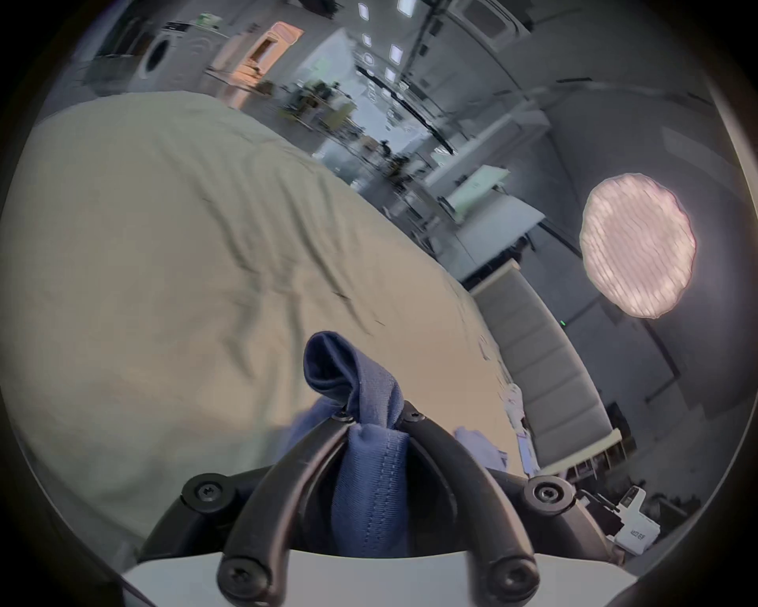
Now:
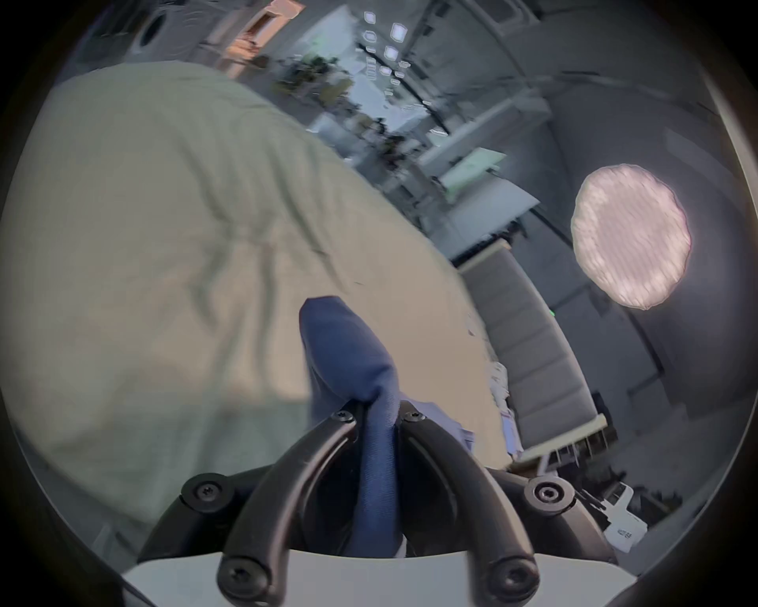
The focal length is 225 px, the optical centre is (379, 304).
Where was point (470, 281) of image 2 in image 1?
[482, 304]
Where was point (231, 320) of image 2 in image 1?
[266, 372]
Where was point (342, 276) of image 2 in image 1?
[364, 318]
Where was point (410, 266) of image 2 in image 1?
[424, 296]
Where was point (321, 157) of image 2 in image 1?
[332, 191]
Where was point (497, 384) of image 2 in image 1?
[513, 406]
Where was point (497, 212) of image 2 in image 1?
[505, 229]
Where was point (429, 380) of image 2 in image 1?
[447, 411]
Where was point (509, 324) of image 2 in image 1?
[522, 345]
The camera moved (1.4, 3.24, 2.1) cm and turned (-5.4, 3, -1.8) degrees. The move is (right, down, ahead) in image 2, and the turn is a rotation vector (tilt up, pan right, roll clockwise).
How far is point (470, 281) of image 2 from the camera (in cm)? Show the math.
In image 1: (482, 304)
Lens distortion: small
With the camera's turn undone = (482, 304) rotated by (5.4, -3, 1.8) degrees = (469, 286)
Disparity in y = 286 − 281 = 5 px, too small to triangulate
Depth ≈ 132.1 cm
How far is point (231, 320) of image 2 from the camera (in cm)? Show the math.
In image 1: (266, 372)
Lens distortion: too large to triangulate
Depth ≈ 19.2 cm
